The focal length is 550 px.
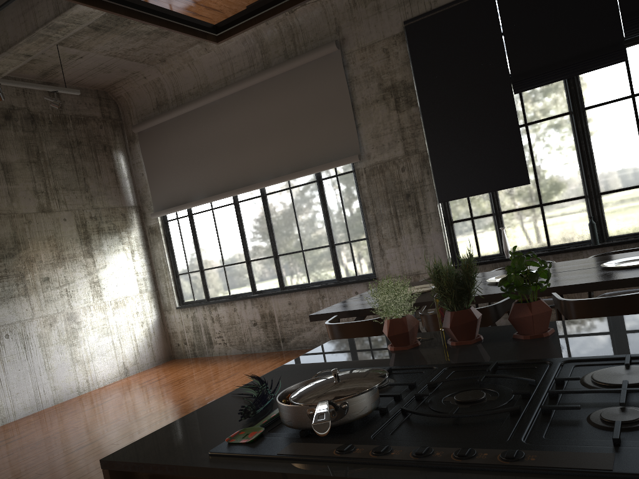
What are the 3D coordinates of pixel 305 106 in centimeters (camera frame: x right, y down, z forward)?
(-21, -230, 846)

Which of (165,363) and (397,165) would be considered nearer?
(397,165)

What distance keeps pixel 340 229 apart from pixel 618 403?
747 cm

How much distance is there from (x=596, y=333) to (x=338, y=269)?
696 cm

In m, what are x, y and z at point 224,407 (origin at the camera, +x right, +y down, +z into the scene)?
(-0.30, 0.47, 1.75)

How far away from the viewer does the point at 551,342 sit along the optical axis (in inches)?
68.6

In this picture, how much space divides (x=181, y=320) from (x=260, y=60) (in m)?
4.96

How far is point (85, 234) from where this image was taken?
376 inches

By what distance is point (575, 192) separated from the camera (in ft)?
22.3

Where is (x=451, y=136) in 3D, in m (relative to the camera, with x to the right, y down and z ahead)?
(1.77, -1.62, 7.42)

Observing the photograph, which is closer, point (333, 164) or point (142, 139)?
point (333, 164)

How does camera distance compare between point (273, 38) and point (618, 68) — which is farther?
point (273, 38)

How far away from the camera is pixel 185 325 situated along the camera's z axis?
34.4 ft

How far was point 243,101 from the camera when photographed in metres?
9.02

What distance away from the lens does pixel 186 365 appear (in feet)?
32.1

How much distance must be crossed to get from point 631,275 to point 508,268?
9.39 ft

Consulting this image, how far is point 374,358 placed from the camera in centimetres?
201

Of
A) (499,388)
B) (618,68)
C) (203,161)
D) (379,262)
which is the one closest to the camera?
(499,388)

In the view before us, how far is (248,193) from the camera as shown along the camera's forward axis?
30.9ft

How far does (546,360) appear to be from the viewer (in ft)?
5.03

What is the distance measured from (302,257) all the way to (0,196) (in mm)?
4707

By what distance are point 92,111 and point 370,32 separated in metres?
5.37

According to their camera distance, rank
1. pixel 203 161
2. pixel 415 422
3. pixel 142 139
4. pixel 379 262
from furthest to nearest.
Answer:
pixel 142 139, pixel 203 161, pixel 379 262, pixel 415 422
